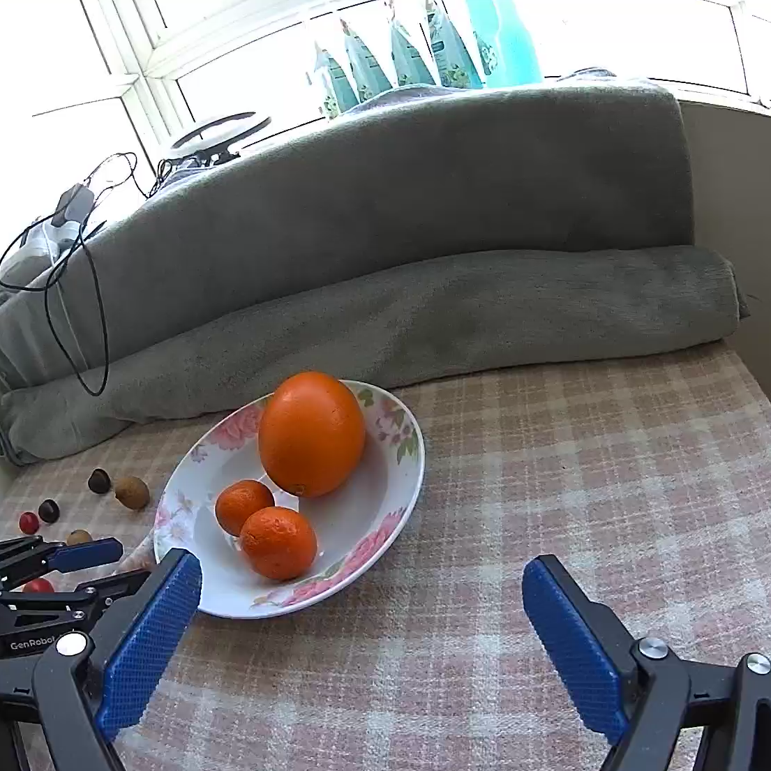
1. With the gripper opened to 4.1 centimetres, will the large orange at (x=311, y=428) fit between the fingers?
no
2. Report the depth value at the large orange at (x=311, y=428). Round it. Don't use digits.
twenty-three centimetres
3. how far is the white floral plate at (x=357, y=519) from the large orange at (x=311, y=428) in real life
Round it. Don't use digits.
six centimetres
